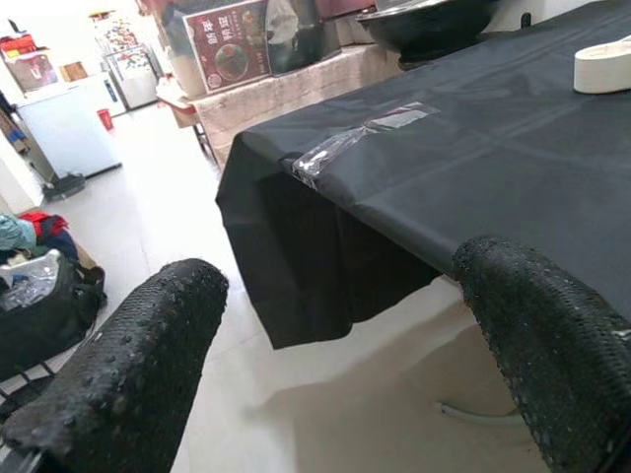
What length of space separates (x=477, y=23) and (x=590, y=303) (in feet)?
3.245

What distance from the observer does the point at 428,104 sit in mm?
469

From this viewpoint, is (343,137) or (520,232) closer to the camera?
(520,232)

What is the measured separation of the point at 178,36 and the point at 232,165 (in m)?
0.555

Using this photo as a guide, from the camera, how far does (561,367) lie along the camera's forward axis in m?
0.066

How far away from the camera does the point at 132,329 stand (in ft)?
0.217

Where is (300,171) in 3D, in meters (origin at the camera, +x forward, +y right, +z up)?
(0.415, -0.018, 0.065)

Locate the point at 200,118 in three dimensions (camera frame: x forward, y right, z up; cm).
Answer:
(99.7, -28.9, 28.8)

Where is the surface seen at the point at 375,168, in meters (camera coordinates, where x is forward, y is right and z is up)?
(0.352, 0.050, 0.057)

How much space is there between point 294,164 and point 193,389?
0.362 metres

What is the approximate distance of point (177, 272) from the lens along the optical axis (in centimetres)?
8.6

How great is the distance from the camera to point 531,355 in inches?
2.94

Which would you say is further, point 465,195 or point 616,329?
point 465,195

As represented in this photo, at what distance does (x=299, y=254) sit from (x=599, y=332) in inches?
25.97

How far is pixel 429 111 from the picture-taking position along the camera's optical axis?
0.446 meters

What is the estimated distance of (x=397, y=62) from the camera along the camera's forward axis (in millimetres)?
977

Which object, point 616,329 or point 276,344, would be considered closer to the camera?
point 616,329

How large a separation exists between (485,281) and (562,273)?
1.7 cm

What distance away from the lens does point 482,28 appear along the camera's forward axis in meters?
0.894

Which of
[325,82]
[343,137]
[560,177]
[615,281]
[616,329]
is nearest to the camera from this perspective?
[616,329]

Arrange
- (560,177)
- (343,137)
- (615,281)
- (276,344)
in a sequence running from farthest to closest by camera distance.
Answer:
(276,344)
(343,137)
(560,177)
(615,281)

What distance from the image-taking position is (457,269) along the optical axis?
0.347 ft

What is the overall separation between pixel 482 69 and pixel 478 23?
42.6cm
